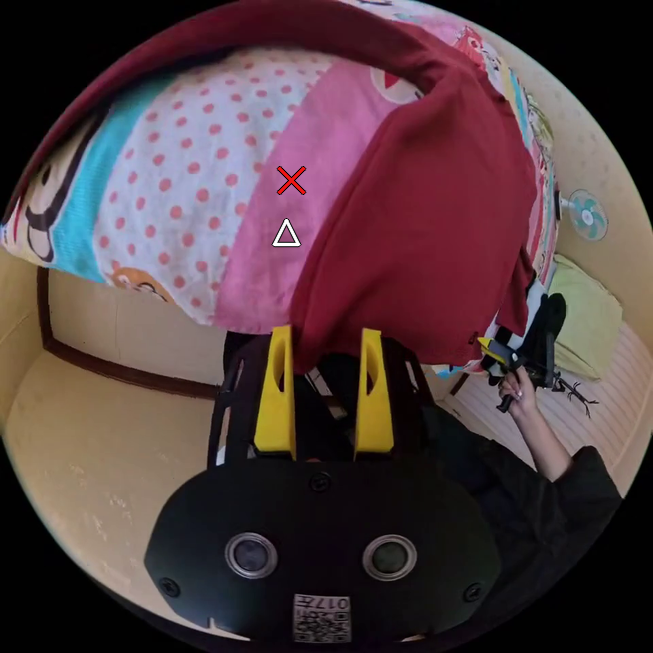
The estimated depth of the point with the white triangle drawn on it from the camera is 5 inches.
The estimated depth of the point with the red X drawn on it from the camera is 4 inches.
